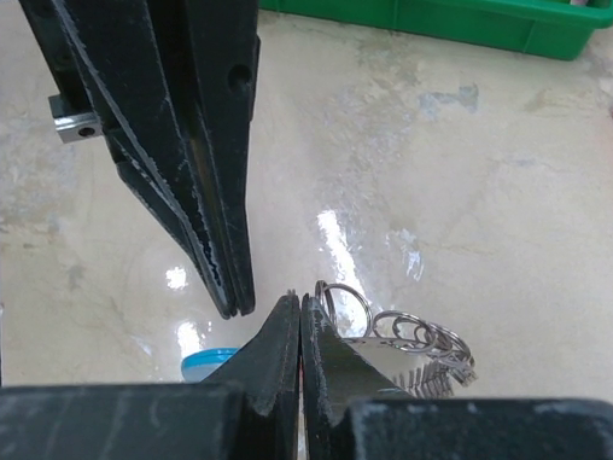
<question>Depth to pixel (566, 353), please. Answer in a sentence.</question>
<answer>Measured from the camera, pixel (566, 353) is 33.6 cm away.</answer>
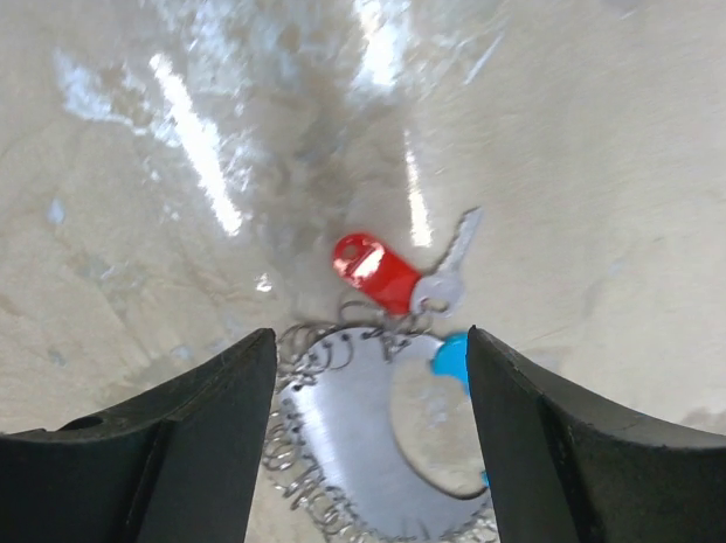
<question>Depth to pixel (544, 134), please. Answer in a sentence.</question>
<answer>Measured from the camera, pixel (544, 134) is 18.0 cm away.</answer>
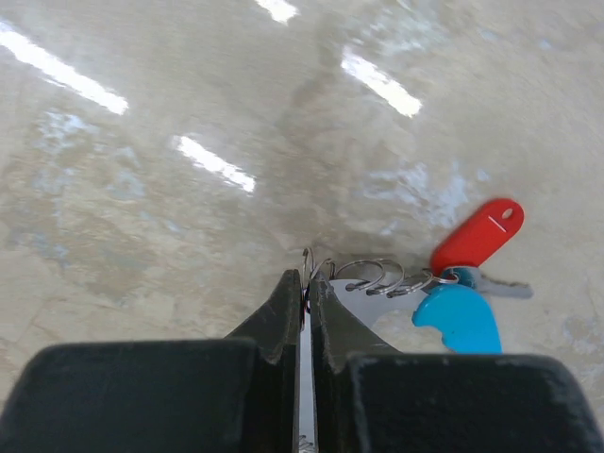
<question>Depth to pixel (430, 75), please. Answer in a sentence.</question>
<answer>Measured from the camera, pixel (430, 75) is 14.3 cm away.</answer>
